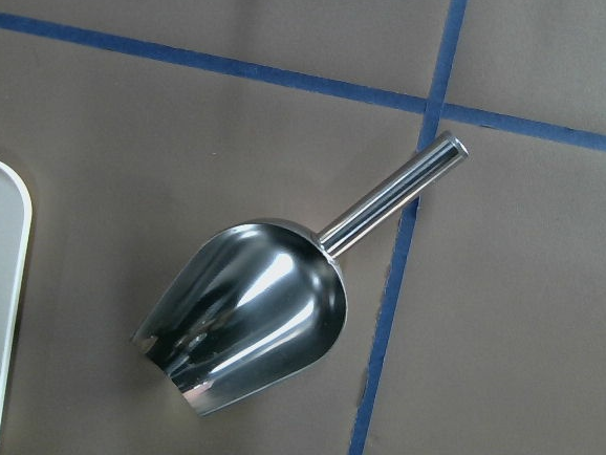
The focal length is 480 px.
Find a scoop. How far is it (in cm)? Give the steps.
Location: (251, 312)
Opposite edges: (173, 380), (449, 133)
Size in pixels = √((449 - 173)² + (380 - 133)²) = 370 px
Real size ≈ 23.5 cm
Depth = focal length × real size / size in pixels = 480 × 23.5 / 370 = 30.5 cm
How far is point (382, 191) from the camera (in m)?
0.271
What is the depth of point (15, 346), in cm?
33.3
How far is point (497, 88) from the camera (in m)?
0.311
